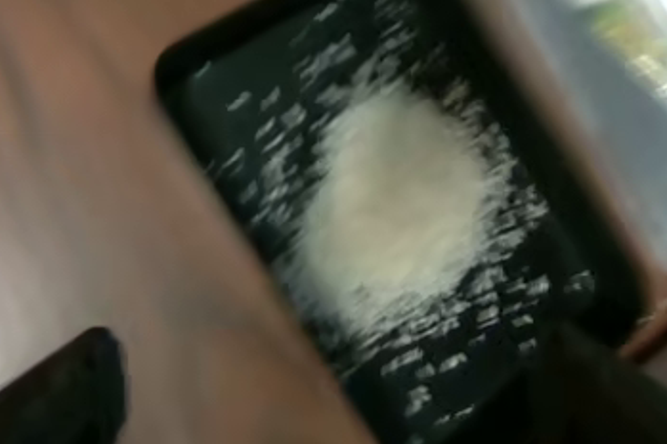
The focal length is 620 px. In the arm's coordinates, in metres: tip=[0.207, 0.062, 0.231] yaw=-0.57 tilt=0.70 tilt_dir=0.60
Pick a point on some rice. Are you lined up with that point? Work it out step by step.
Rice: at (398, 207)
Going straight down, the gripper lands at: (173, 280)
Offset right in the image ≈ 0.126 m
Offset up in the image ≈ 0.041 m
Image right, in the arm's axes = (cos(yaw), sin(yaw)) = (cos(-0.57), sin(-0.57)) = (0.842, -0.540)
Image up, in the arm's axes = (-sin(yaw), cos(yaw)) = (0.540, 0.842)
Move = offset right × image right + offset up × image up = 0.126 × (0.842, -0.540) + 0.041 × (0.540, 0.842) = (0.128, -0.034) m
Goal = tip + move = (0.207, 0.062) + (0.128, -0.034) = (0.335, 0.028) m
Length of the move = √(0.128² + (-0.034)²) = 0.132 m
Lined up (within 0.02 m)? 0.132 ≥ 0.02, so no
